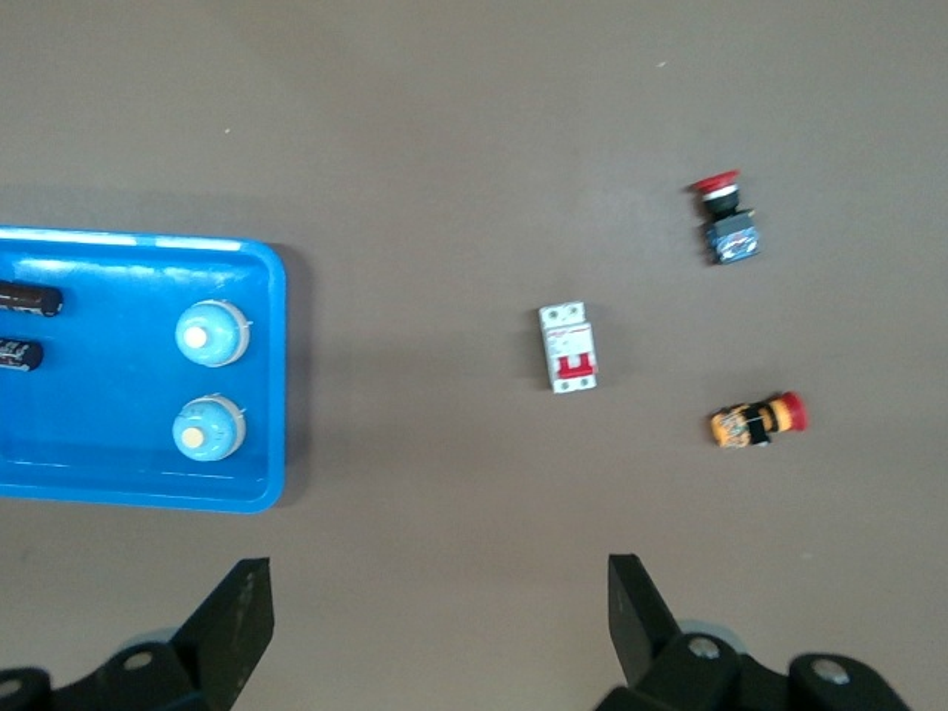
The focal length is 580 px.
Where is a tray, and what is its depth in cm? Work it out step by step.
Location: (147, 458)
Opposite edges: (134, 505), (149, 235)
Size in pixels = sqrt((149 - 134)**2 + (505 - 235)**2) = 270 px
True size ~ 26.5 cm
Depth = focal length * true size / size in pixels = 580 * 26.5 / 270 = 56.9 cm
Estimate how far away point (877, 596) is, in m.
0.574
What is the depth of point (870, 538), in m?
0.566
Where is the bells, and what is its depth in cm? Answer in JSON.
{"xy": [209, 334], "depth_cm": 52.4}
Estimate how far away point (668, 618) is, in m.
0.118
